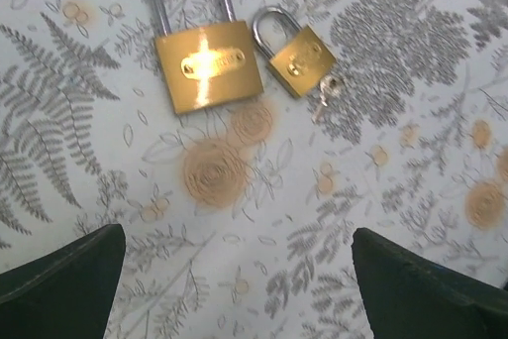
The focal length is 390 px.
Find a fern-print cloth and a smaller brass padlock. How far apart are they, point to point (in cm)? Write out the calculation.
Fern-print cloth: at (239, 324), depth ≈ 25.7 cm
Smaller brass padlock: at (304, 60), depth ≈ 24.6 cm
Offset in the image plane ≈ 17.6 cm
Depth offset = 25.7 - 24.6 = 1.1 cm
Total distance = sqrt(offset in the image plane^2 + depth offset^2) = sqrt(17.6^2 + 1.1^2) = 17.6 cm
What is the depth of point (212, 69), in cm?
22.7
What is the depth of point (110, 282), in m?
0.14
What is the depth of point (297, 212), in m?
0.26
